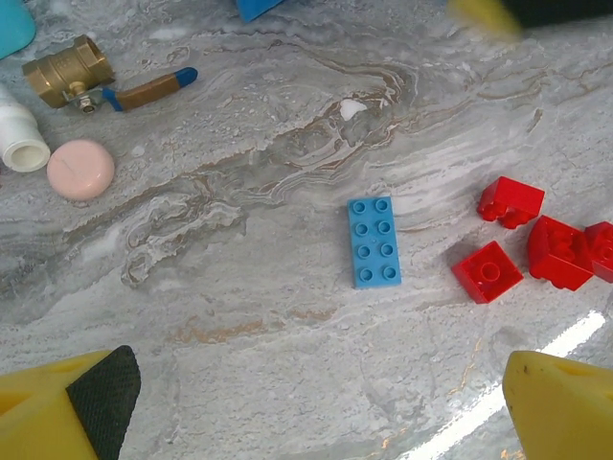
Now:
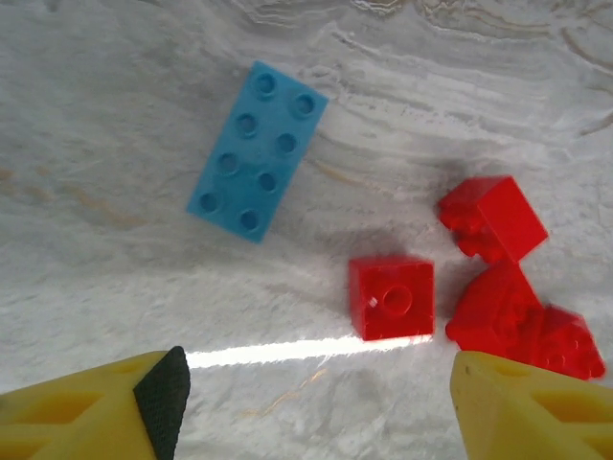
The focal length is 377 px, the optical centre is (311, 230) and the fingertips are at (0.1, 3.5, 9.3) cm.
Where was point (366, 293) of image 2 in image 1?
[473, 279]
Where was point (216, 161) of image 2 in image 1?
[357, 254]
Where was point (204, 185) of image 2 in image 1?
[358, 269]
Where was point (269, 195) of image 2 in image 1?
[392, 255]
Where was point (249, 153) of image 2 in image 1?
[370, 241]
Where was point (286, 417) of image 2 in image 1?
[476, 383]
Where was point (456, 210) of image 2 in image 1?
[488, 209]
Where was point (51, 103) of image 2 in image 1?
[263, 276]
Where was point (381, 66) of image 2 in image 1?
[402, 166]
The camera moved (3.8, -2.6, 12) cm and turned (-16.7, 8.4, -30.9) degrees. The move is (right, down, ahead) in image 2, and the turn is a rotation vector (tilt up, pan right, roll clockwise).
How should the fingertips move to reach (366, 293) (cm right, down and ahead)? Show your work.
Match in image 1: (473, 279)
Lens distortion: small
Without the rotation = (473, 279) rotated by (16.7, -8.4, 30.9) degrees = (394, 231)
Shift in y = 231 − 293 = -62 px
Pixels from centre = 231 − 230 = 1 px
Depth = (focal length × move down − pixels from centre × move ahead) / shift = (377 × (-2.6) − 1 × 12) / (-62) = (-980.2 − 12) / (-62) = -992.2 / (-62) = 16.0 cm
Right of the camera = (x − centre x) × depth / focal length = (366 − 311) × 16.0 / 377 = 2.3 cm
Down from the camera = (y − centre y) × depth / focal length = (293 − 230) × 16.0 / 377 = 2.7 cm
Offset = (right, down, depth) − fingertips = (2.3, 2.7, 16.0) − (0.1, 3.5, 9.3) = (2.2, -0.8, 6.7) cm
Between the fingers? no
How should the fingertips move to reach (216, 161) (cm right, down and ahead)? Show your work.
Match in image 1: (357, 254)
Lens distortion: small
Without the rotation = (357, 254) rotated by (16.7, -8.4, 30.9) degrees = (314, 154)
Shift in x = 314 − 216 = 98 px
Pixels from centre = 314 − 311 = 3 px
Depth = (focal length × move right − pixels from centre × move ahead) / shift = (377 × 3.8 − 3 × 12) / 98 = (1432.6 − 36) / 98 = 1396.6 / 98 = 14.3 cm
Right of the camera = (x − centre x) × depth / focal length = (216 − 311) × 14.3 / 377 = -3.6 cm
Down from the camera = (y − centre y) × depth / focal length = (161 − 230) × 14.3 / 377 = -2.6 cm
Offset = (right, down, depth) − fingertips = (-3.6, -2.6, 14.3) − (0.1, 3.5, 9.3) = (-3.7, -6.1, 5.0) cm
Between the fingers? no
